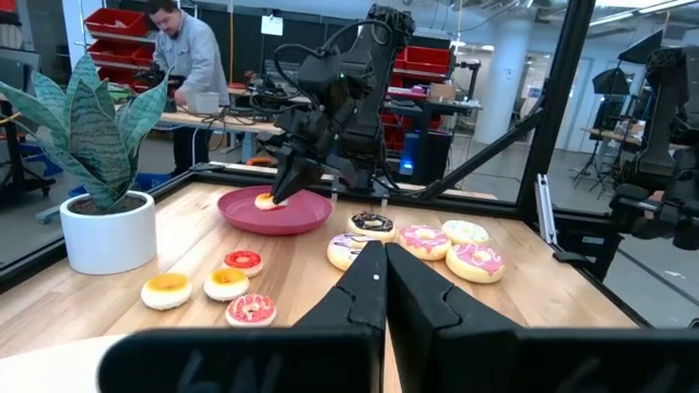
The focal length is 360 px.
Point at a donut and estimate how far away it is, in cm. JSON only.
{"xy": [426, 241], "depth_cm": 54.4}
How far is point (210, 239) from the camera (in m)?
0.520
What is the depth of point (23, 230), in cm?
208.9
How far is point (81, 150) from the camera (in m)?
0.359
